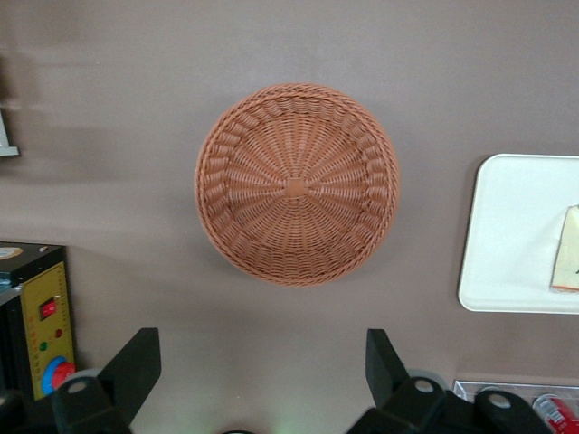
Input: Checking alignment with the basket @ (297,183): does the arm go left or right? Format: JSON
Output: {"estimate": "right"}
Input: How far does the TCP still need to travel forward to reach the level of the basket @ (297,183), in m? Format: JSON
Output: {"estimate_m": 0.389}
